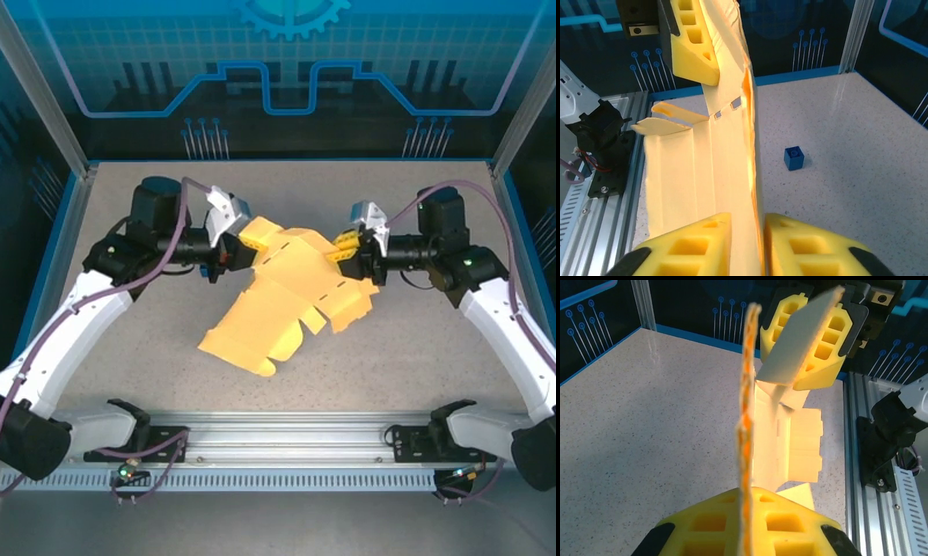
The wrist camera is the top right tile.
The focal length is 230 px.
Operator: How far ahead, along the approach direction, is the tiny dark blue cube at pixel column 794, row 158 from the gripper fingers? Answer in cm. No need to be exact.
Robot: About 33 cm
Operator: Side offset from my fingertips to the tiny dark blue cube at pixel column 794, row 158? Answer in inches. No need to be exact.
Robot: Right: 4 in
